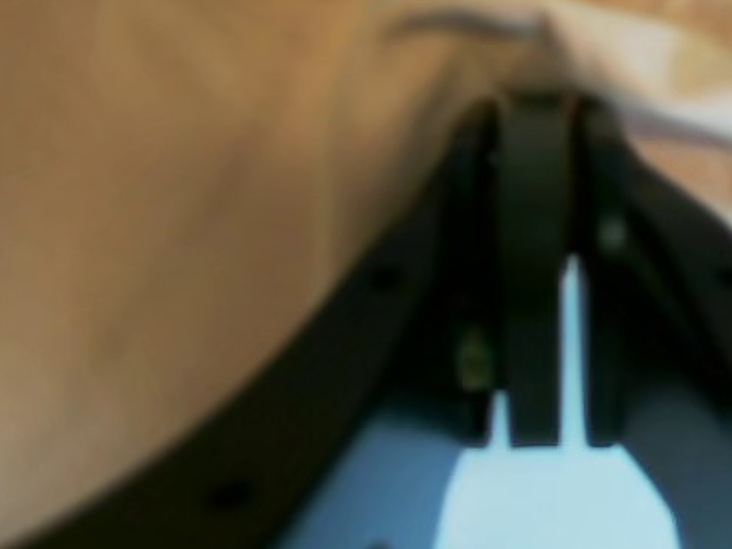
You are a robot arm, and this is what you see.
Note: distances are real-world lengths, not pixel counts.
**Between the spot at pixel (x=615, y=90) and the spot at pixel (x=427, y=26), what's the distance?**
27 mm.

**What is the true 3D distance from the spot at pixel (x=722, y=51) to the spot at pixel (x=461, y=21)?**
36 mm.

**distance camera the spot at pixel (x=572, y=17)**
107 mm.

